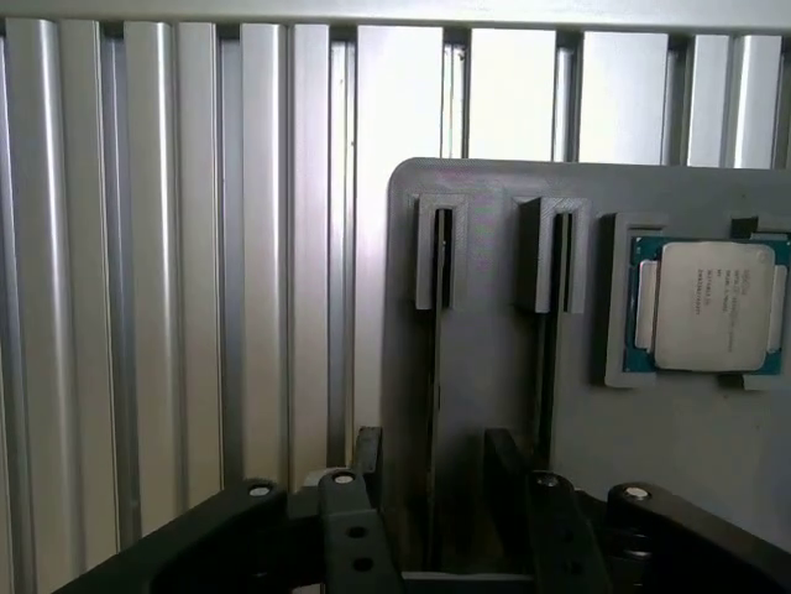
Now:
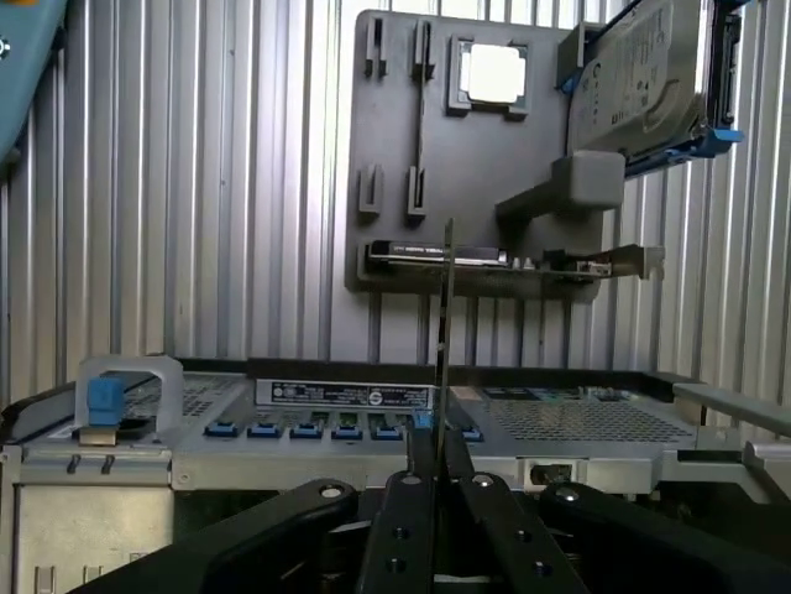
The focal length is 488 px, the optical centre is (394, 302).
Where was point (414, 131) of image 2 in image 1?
[521, 425]
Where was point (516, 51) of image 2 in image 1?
[766, 248]
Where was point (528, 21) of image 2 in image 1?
[774, 155]
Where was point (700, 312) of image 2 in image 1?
out of view
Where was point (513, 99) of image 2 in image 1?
[756, 363]
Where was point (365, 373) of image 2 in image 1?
out of view
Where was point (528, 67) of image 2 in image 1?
[789, 282]
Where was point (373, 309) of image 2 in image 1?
out of view
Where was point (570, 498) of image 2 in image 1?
on the gripper
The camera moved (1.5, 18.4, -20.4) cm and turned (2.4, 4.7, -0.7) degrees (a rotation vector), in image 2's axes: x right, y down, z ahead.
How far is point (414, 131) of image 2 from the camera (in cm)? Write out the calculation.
Same point in image 1: (521, 425)
Lens distortion: small
Corrected for the turn = (521, 425) rotated by (-2.4, -4.7, 0.7) degrees = (479, 446)
Disparity in y = 446 - 131 = 315 px
Pixels from centre = 446 - 302 = 144 px
Depth = (focal length · move down - pixels from centre · move ahead) / disparity = (488 · 18.4 - 144 · (-20.4)) / 315 = (8979.2 - (-2937.6)) / 315 = 11916.8 / 315 = 37.8 cm
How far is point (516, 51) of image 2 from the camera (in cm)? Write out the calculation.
Same point in image 1: (766, 248)
Lens distortion: small
Corrected for the turn = (766, 248) rotated by (-2.4, -4.7, 0.7) degrees = (706, 275)
Disparity in y = 275 - 51 = 224 px
Pixels from centre = 275 - 302 = -27 px
Depth = (focal length · move down - pixels from centre · move ahead) / disparity = (488 · 18.4 - (-27) · (-20.4)) / 224 = (8979.2 - 550.8) / 224 = 8428.4 / 224 = 37.6 cm
